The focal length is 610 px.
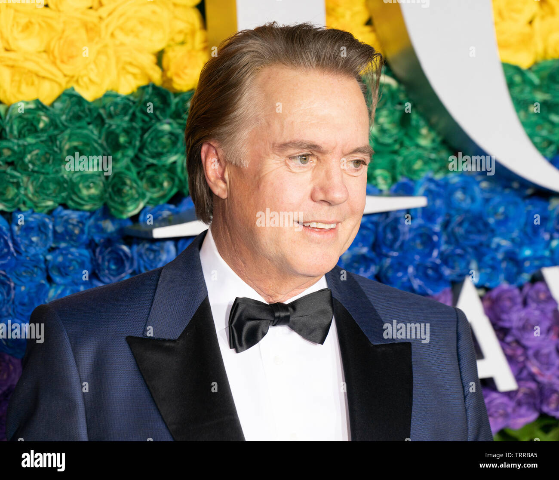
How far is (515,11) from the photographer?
2824mm

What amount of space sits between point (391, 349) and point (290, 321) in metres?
0.28

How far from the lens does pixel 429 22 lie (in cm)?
265

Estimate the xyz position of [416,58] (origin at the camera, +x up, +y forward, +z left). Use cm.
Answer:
(77, 261, -58)

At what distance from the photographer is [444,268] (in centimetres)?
277

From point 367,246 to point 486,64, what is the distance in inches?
37.5

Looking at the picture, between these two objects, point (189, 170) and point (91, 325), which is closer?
point (91, 325)

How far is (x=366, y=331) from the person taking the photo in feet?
5.26

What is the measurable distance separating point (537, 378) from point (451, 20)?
65.3 inches

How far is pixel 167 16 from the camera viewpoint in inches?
102

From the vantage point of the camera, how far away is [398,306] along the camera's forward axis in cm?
173

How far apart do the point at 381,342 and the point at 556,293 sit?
1612mm

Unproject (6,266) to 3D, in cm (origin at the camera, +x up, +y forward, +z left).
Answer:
(-11, 251, 111)

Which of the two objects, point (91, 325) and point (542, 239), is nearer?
point (91, 325)

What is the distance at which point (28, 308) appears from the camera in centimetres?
249

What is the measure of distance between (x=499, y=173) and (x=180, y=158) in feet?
4.73

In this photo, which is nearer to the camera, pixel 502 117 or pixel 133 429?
pixel 133 429

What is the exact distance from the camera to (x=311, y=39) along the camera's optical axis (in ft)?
5.08

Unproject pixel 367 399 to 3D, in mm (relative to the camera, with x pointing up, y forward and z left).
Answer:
(-388, 1495, -214)

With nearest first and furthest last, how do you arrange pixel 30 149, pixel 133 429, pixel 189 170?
pixel 133 429
pixel 189 170
pixel 30 149

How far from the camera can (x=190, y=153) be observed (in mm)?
1742

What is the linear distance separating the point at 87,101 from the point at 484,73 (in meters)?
1.71

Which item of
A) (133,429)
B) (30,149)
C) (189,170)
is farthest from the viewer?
(30,149)
